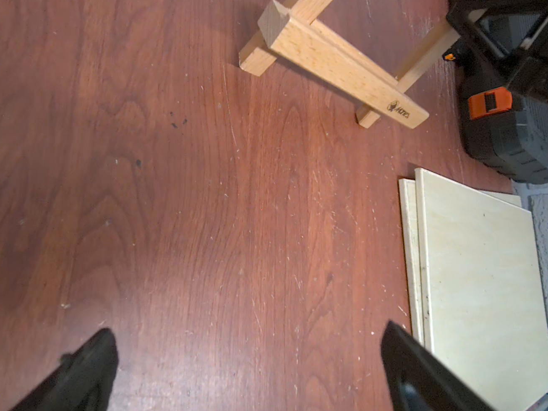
With the gripper as reference, the small wooden easel @ x=292, y=36 sits to the right.
Along where the gripper points, the separation between its tips and the small wooden easel @ x=292, y=36 is 15.1 cm.
Relative to where the jaws point in the wrist view, the small wooden easel @ x=292, y=36 is 8.0 cm up.
